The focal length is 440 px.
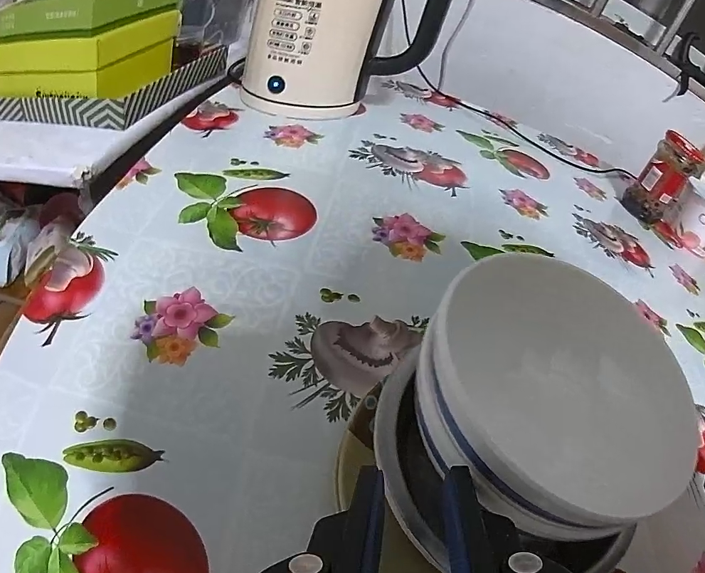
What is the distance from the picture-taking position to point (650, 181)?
47.9 cm

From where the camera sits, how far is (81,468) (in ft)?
0.566

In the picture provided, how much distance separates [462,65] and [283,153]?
1.497 feet

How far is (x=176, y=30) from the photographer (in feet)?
1.462

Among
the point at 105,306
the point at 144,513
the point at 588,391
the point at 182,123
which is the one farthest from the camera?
the point at 182,123

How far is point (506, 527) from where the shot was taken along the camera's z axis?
80mm

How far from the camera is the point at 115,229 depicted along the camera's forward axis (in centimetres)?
28.6

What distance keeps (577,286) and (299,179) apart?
26.3cm

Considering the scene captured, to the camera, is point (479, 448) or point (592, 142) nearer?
point (479, 448)

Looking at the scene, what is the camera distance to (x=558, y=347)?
0.447 ft

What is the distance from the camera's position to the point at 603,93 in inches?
25.10

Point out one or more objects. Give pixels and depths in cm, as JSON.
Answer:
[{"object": "plain white bowl", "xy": [563, 389], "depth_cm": 12.3}, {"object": "white kettle", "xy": [327, 34], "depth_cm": 39.2}, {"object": "red-lidded jar", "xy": [661, 175], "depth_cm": 46.3}, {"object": "flowered table", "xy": [242, 404], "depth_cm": 21.6}, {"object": "blue-striped white bowl", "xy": [489, 485], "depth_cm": 10.6}]

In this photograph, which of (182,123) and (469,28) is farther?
(469,28)

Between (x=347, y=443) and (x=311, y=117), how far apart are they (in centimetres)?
38.0

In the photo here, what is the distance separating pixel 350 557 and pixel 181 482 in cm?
13.9

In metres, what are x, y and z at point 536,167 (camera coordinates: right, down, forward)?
(0.230, -0.162, 0.519)

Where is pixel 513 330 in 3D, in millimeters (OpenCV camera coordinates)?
(52, 13, 134)

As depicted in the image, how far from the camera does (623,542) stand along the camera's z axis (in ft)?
0.429
